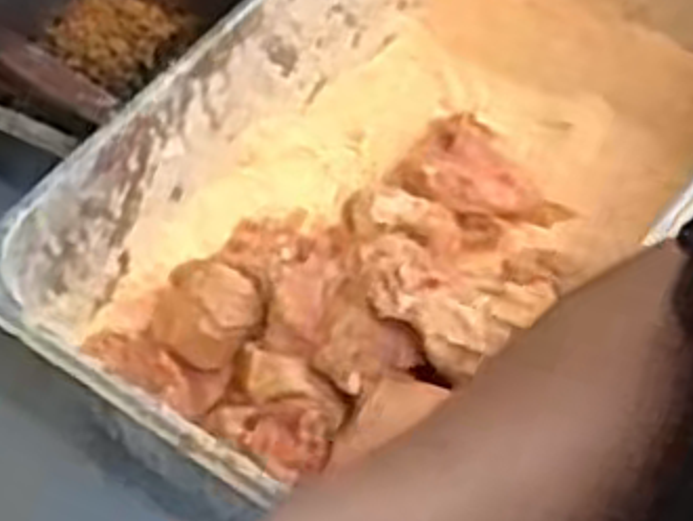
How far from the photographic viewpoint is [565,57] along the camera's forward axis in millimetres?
1046

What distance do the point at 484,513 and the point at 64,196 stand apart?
19.54 inches

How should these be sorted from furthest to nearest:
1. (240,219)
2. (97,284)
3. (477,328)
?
1. (240,219)
2. (97,284)
3. (477,328)

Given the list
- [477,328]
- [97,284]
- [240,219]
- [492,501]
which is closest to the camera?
[492,501]

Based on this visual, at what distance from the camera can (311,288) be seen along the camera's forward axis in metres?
0.851

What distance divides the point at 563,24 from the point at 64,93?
378 mm

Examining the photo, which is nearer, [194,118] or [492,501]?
[492,501]

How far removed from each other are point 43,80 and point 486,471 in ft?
2.015

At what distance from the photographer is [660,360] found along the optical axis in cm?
42.7

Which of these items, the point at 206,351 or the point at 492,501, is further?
the point at 206,351

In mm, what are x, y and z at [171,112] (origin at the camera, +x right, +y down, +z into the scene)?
(-113, -96, 887)

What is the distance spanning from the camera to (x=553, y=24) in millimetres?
1048

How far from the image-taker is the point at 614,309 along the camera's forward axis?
46.6 centimetres

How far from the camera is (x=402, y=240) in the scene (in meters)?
0.876

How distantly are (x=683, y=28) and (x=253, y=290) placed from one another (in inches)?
14.79

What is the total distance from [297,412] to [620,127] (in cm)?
34.3

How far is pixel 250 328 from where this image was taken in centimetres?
86.3

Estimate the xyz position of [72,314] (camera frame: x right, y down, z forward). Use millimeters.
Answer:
(-178, 35, 893)

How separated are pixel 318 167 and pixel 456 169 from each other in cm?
12.2

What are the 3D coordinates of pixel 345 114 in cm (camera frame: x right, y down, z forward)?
(-0.1, -10.6, 100.5)

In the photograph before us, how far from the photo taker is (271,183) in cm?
98.7

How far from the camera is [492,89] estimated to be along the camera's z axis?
106.2 centimetres

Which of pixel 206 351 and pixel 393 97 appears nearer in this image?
pixel 206 351
